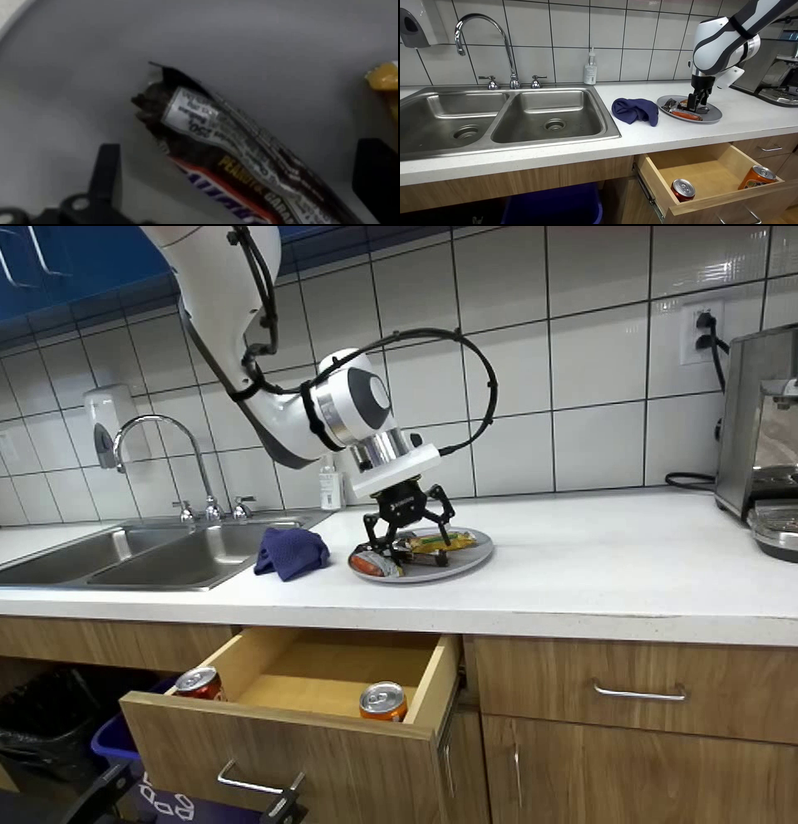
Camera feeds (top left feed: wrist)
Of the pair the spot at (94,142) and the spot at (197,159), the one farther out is the spot at (94,142).
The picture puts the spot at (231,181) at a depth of 16.4 cm.
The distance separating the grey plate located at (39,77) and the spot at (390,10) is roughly 13.5 cm.
